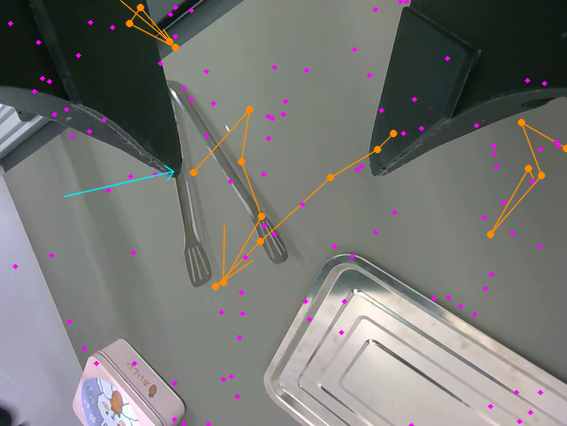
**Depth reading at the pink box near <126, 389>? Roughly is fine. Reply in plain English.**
The pink box near <126, 389> appears at a camera distance of 56 cm.

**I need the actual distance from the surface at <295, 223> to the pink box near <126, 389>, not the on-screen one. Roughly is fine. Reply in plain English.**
The estimated distance from the pink box near <126, 389> to the surface at <295, 223> is 42 cm.

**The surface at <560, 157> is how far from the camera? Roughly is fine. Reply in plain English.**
The z-distance from the camera to the surface at <560, 157> is 28 cm.

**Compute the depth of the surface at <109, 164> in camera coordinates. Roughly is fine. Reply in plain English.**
The z-distance from the camera to the surface at <109, 164> is 54 cm.

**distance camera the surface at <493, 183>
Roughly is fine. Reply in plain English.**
The z-distance from the camera to the surface at <493, 183> is 31 cm.

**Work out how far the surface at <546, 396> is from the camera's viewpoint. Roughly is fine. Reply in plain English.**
The range from the camera to the surface at <546, 396> is 33 cm.

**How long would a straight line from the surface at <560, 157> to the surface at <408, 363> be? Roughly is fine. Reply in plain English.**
The direct distance between the surface at <560, 157> and the surface at <408, 363> works out to 25 cm.

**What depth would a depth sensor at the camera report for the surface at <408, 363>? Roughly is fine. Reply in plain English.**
From the viewpoint of this photo, the surface at <408, 363> is 39 cm away.

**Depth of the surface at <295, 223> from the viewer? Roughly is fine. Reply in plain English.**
The surface at <295, 223> has a depth from the camera of 41 cm.

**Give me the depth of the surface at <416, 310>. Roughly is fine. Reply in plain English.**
The surface at <416, 310> lies at roughly 37 cm from the camera.

